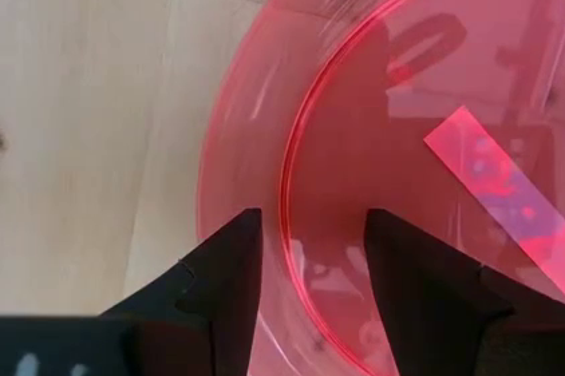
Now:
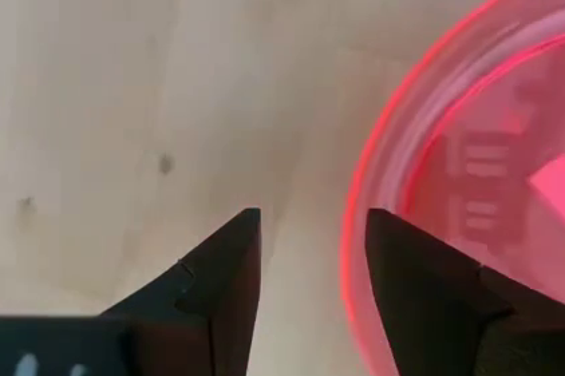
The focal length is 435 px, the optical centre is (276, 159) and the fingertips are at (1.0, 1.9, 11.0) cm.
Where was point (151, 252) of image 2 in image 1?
[1, 243]
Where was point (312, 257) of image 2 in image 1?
[176, 244]
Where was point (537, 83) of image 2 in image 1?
[424, 22]
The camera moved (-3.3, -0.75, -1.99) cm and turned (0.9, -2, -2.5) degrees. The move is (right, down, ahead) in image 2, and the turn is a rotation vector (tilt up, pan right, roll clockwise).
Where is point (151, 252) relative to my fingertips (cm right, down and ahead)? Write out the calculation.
Same point in image 1: (1, 243)
Lens distortion: small
Corrected for the turn = (1, 243) rotated by (-0.9, 2, 2.5) degrees = (18, 237)
Shift in x = 18 - 151 = -133 px
Pixels from centre = 18 - 276 = -258 px
Depth = (focal length · move right - pixels from centre · move ahead) / shift = (435 · (-3.3) - (-258) · (-1.99)) / (-133) = (-1435.5 - 513.42) / (-133) = -1948.92 / (-133) = 14.7 cm
Right of the camera = (x - centre x) · depth / focal length = (151 - 276) · 14.7 / 435 = -4.2 cm
Down from the camera = (y - centre y) · depth / focal length = (252 - 159) · 14.7 / 435 = 3.1 cm
Offset = (right, down, depth) - fingertips = (-4.2, 3.1, 14.7) - (1.0, 1.9, 11.0) = (-5.2, 1.2, 3.7) cm
Between the fingers? no
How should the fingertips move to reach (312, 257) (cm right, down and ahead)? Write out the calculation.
Same point in image 1: (176, 244)
Lens distortion: small
Corrected for the turn = (176, 244) rotated by (-0.9, 2, 2.5) degrees = (188, 246)
Shift in x = 188 - 312 = -124 px
Pixels from centre = 188 - 276 = -88 px
Depth = (focal length · move right - pixels from centre · move ahead) / shift = (435 · (-3.3) - (-88) · (-1.99)) / (-124) = (-1435.5 - 175.12) / (-124) = -1610.62 / (-124) = 13.0 cm
Right of the camera = (x - centre x) · depth / focal length = (312 - 276) · 13.0 / 435 = 1.1 cm
Down from the camera = (y - centre y) · depth / focal length = (257 - 159) · 13.0 / 435 = 2.9 cm
Offset = (right, down, depth) - fingertips = (1.1, 2.9, 13.0) - (1.0, 1.9, 11.0) = (0.1, 1.0, 2.0) cm
Between the fingers? no
